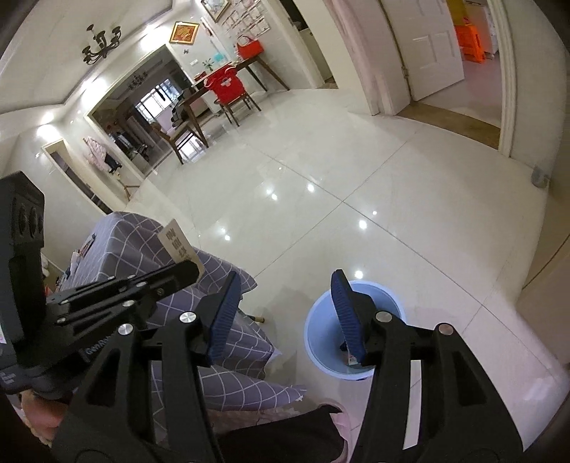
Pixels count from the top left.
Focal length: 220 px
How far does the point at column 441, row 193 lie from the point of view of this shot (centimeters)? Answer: around 77.7 cm
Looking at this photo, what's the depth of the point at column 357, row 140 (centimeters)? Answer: around 127.5 cm
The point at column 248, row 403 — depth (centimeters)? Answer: around 25.9 cm
